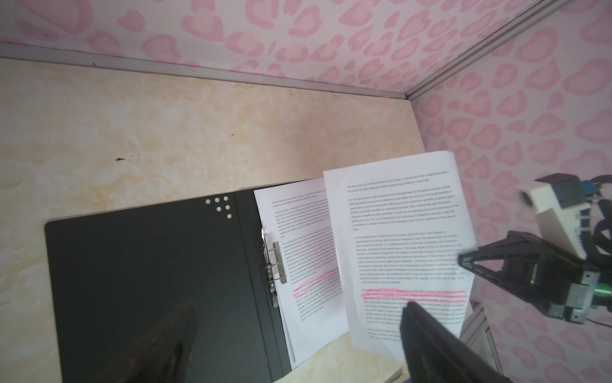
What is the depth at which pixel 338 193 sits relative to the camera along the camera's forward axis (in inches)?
13.21

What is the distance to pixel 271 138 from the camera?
17.83 inches

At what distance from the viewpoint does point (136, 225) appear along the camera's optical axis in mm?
308

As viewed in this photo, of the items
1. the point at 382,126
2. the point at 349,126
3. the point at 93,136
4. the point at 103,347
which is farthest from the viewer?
the point at 382,126

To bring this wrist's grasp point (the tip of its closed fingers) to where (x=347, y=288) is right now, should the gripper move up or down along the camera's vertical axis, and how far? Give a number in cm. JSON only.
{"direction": "down", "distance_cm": 9.2}

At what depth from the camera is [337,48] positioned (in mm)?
484

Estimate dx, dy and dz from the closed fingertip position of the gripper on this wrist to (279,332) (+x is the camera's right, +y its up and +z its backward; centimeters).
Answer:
(-3.3, -18.0, -28.2)

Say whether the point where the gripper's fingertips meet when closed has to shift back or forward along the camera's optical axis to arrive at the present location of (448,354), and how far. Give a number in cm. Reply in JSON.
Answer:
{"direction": "back", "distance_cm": 2.8}

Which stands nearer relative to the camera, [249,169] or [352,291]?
[352,291]

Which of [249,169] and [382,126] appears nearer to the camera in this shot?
[249,169]

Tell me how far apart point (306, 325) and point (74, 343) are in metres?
0.33

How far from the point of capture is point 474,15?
1.658 ft

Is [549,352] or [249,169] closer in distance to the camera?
[249,169]

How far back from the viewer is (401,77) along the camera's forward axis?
0.68 m

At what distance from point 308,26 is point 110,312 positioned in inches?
20.76

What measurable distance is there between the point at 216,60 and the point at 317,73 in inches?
9.76

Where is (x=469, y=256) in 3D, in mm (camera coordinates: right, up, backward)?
(229, -82, -287)

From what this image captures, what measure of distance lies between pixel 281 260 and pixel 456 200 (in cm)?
28.8

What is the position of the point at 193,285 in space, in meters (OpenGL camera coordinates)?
(-0.161, -0.134, -0.328)

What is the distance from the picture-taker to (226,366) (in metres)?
0.33

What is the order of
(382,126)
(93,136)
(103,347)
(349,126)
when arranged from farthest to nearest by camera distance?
1. (382,126)
2. (349,126)
3. (93,136)
4. (103,347)

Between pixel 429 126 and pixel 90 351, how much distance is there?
0.99 metres

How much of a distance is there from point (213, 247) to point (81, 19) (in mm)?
349

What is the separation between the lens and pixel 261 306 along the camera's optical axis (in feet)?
1.22

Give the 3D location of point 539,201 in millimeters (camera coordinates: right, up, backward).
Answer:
(281, -11, -250)

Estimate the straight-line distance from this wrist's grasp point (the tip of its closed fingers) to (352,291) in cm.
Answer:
27.6

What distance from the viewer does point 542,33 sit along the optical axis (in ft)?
1.77
